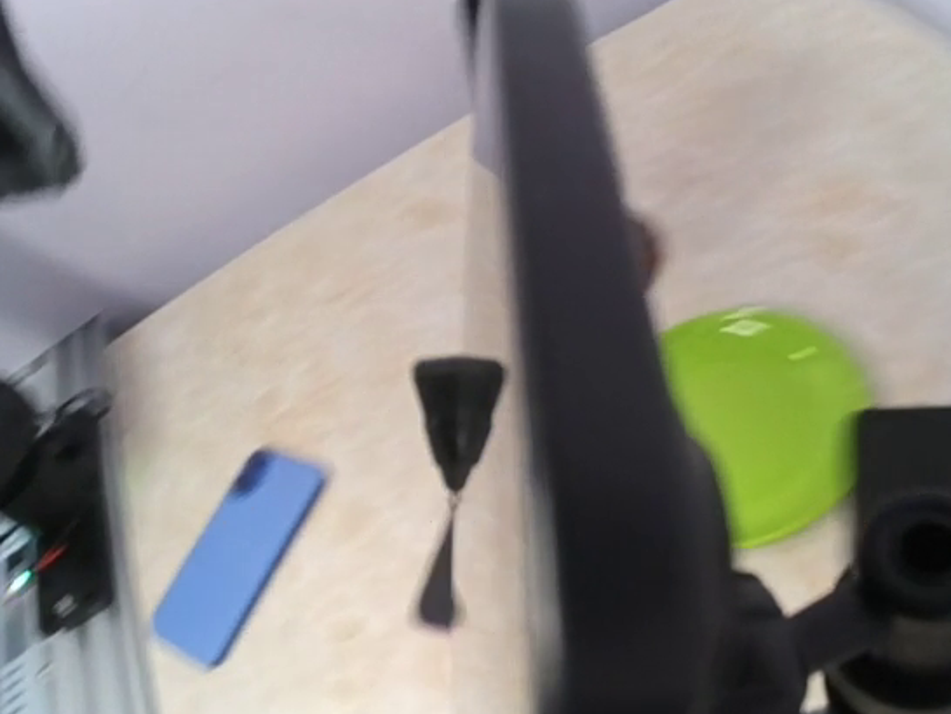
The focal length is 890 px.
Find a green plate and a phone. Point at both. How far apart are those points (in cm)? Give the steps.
Green plate: at (768, 389), depth ~ 49.3 cm
Phone: at (202, 612), depth ~ 53.5 cm
Difference across the image ~ 37.2 cm
Depth difference = 53.5 - 49.3 = 4.2 cm
Straight-line distance = sqrt(difference across the image**2 + depth difference**2) = sqrt(37.2**2 + 4.2**2) = 37.4 cm
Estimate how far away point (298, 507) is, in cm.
55.8
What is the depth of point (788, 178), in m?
0.59
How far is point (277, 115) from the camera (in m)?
0.73
